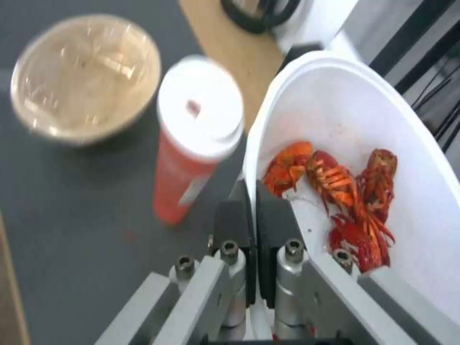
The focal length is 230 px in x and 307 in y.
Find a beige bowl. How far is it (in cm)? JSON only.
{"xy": [85, 79], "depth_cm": 38.1}
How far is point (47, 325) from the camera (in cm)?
27.3
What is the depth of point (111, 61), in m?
0.39
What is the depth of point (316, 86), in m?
0.19
